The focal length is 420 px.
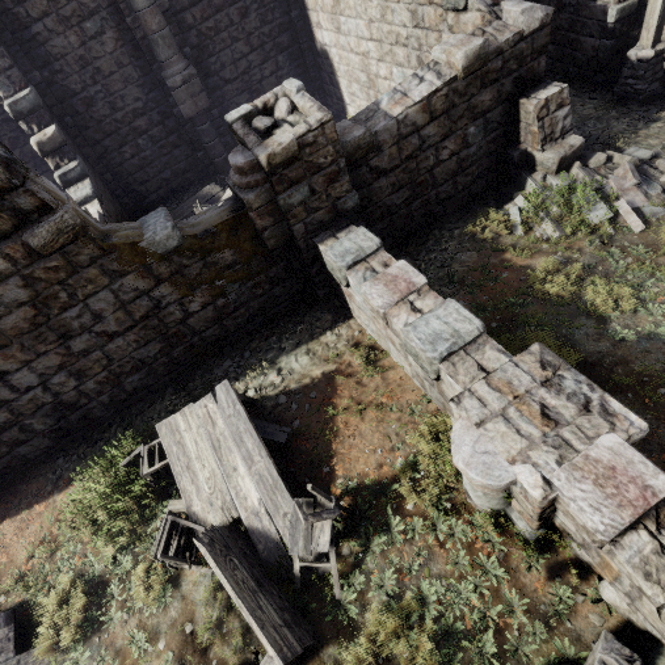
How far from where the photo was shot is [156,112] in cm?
1331

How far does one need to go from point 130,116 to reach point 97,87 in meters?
1.18

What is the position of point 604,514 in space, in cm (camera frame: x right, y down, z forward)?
(232, 156, 389)

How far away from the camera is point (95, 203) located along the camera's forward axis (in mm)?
10962

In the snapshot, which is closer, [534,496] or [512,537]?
[534,496]

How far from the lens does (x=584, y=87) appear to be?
11.6 meters

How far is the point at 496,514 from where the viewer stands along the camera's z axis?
530 cm

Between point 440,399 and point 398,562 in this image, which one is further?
point 440,399

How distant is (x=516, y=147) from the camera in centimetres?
880

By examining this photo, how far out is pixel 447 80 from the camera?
7.27m

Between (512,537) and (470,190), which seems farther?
(470,190)

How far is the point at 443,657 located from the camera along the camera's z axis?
460 centimetres

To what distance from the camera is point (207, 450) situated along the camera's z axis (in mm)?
6300

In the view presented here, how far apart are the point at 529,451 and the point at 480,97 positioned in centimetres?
664

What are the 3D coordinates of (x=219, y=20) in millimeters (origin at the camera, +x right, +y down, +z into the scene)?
(-3610, -9963, 12575)

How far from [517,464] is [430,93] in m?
6.24

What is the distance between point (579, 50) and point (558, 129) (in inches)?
204

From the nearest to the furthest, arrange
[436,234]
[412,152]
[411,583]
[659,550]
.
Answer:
[659,550] < [411,583] < [412,152] < [436,234]

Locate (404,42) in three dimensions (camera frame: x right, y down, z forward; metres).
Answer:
(1.72, -7.02, 9.86)

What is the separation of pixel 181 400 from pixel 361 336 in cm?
371

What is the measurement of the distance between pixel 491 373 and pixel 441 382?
0.75 meters

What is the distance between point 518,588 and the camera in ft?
15.9

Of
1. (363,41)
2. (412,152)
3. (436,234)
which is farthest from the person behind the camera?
(363,41)
